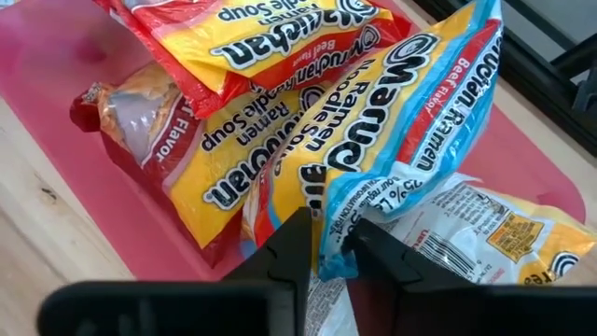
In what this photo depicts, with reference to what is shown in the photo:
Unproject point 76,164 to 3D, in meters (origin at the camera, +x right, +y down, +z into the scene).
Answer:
(-0.140, -0.003, 0.190)

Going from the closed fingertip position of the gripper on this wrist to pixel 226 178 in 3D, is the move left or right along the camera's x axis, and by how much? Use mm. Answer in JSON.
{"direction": "left", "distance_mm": 47}

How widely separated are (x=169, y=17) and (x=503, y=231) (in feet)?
0.52

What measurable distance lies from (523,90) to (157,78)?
271 mm

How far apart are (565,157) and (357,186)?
24.0cm

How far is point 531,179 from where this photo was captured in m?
0.23

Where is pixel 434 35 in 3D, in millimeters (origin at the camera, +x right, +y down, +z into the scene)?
(56, -55, 125)

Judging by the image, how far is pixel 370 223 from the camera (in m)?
0.09

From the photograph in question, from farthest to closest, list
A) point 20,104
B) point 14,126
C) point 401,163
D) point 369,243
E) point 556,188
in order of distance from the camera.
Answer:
point 556,188, point 14,126, point 20,104, point 401,163, point 369,243

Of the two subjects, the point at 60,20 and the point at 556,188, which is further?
the point at 556,188

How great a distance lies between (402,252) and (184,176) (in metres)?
0.12

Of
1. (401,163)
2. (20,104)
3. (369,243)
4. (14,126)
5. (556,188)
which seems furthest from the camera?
(556,188)

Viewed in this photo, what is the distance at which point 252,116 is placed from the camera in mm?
158

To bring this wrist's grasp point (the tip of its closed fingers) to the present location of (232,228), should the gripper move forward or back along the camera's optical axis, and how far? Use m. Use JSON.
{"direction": "forward", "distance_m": 0.047}

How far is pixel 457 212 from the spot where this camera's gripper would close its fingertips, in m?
0.05

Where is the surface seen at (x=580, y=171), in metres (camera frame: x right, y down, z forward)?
(0.220, 0.002, 0.235)

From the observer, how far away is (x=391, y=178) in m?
0.10

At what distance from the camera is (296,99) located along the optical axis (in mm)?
166

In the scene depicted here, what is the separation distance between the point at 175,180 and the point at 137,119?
0.114 feet

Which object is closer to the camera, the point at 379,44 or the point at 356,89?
the point at 356,89

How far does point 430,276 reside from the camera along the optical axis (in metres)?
0.06

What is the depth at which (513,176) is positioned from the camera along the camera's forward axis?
8.91 inches

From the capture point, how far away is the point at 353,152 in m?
0.10

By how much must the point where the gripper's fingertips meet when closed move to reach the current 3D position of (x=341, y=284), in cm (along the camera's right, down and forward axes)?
(0.7, 2.9, 1.7)

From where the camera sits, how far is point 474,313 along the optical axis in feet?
0.12

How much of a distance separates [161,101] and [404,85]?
0.11 metres

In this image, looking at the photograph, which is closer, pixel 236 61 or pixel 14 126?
pixel 236 61
